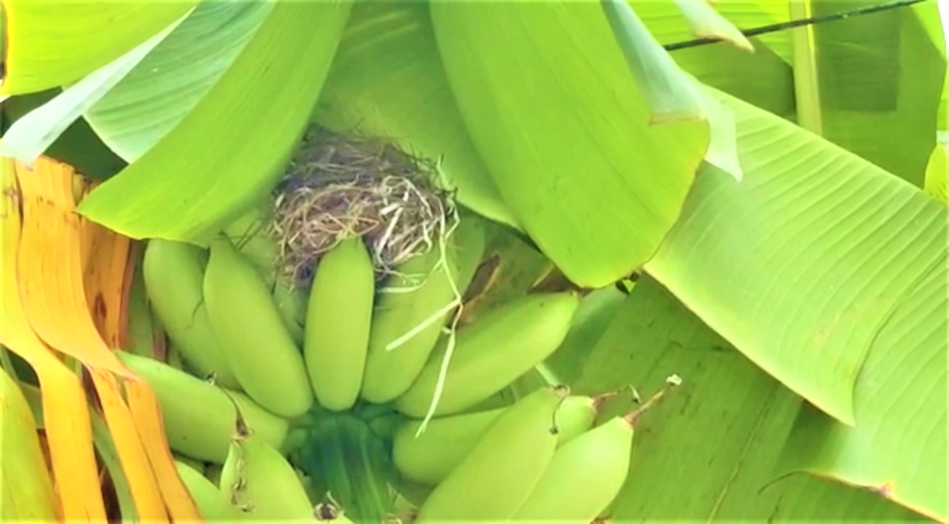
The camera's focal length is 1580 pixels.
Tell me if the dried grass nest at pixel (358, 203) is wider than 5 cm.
Yes.
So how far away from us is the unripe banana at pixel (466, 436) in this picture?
About 90.6 cm.
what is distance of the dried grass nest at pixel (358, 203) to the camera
About 88.7 cm.
